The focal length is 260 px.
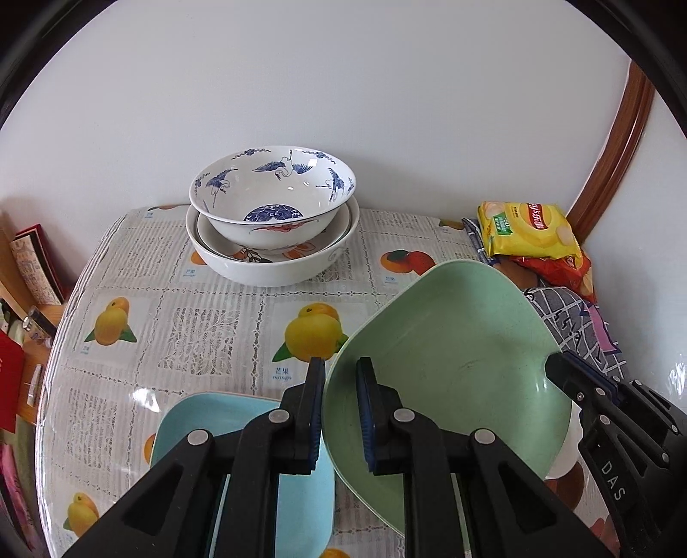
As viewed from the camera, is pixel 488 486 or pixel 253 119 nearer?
pixel 488 486

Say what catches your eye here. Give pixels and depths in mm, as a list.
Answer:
- green plate [455,361]: 143 mm
- crane-painted bowl [275,193]: 327 mm
- bench [206,326]: 247 mm
- light blue plate [223,416]: 189 mm

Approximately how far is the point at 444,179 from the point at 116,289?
20.42 inches

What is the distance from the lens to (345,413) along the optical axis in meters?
0.109

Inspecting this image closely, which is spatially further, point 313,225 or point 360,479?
point 313,225

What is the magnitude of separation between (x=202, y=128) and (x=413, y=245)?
354 mm

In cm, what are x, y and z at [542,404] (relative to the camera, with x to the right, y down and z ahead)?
(13.7, 7.1, 12.8)

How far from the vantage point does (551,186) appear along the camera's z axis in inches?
15.39

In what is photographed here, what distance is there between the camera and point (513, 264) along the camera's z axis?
1.232 feet

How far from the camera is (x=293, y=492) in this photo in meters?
0.164

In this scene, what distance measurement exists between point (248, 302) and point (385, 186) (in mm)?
279

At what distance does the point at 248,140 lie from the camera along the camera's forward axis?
307 millimetres

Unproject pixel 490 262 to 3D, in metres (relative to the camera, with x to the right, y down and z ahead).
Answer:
(0.240, -0.058, 0.366)

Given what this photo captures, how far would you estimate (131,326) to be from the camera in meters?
0.228

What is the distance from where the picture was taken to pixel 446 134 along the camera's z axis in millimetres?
324

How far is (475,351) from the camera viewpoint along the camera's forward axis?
0.147 m

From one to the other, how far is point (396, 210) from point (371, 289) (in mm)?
196

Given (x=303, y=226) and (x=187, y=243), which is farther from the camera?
(x=187, y=243)
